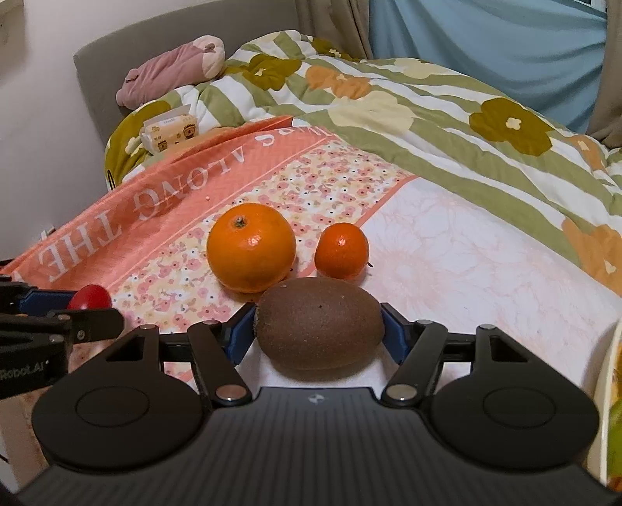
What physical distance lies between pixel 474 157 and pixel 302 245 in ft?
1.81

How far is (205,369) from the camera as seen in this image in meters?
0.07

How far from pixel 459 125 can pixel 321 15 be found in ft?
3.38

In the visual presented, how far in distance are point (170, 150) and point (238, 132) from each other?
0.47 m

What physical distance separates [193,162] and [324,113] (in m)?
0.60

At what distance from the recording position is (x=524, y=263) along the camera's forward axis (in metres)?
0.18

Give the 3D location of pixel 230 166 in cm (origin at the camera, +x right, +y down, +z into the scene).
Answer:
(-8.7, -7.7, 28.6)

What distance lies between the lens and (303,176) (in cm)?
27.2

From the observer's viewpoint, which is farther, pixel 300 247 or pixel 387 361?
pixel 300 247

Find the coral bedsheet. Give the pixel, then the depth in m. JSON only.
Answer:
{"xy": [163, 217], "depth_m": 0.241}

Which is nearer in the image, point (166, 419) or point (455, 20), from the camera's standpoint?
point (166, 419)

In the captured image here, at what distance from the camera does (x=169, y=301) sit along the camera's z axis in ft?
0.61

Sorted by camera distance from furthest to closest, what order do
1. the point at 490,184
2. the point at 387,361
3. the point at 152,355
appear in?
1. the point at 490,184
2. the point at 387,361
3. the point at 152,355

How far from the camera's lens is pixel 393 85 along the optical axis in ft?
2.73

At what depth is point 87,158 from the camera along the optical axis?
2.548 ft

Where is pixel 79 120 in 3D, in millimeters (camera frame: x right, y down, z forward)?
(-812, -416, 684)

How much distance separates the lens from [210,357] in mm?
73

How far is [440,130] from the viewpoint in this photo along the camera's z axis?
62.8 centimetres
